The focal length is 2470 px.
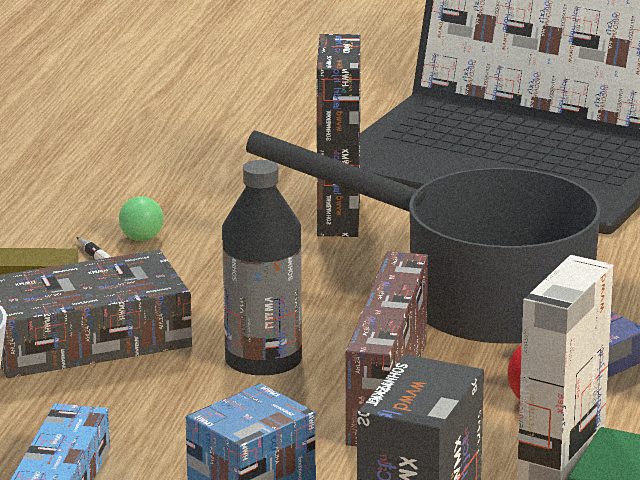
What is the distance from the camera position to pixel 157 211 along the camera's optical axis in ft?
7.693

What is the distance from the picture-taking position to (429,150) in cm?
252.5

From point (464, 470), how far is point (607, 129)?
0.860 m

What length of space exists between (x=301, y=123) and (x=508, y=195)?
0.395 metres

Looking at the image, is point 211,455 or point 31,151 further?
point 31,151

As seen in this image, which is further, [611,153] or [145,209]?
[611,153]

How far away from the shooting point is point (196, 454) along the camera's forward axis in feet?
5.968

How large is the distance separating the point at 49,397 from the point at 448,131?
650 mm

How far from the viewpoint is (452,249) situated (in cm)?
214.6

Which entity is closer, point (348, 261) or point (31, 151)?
point (348, 261)

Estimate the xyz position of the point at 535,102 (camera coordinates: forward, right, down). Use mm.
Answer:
(2602, 227, -145)

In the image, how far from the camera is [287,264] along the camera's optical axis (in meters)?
2.083

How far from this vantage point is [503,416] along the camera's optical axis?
205.4 centimetres

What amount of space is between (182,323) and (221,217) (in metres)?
0.274

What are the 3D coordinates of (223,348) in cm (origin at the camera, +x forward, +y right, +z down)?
(216.4, -8.5, 9.5)

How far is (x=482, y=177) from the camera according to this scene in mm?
2279

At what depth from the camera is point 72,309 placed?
211.4cm
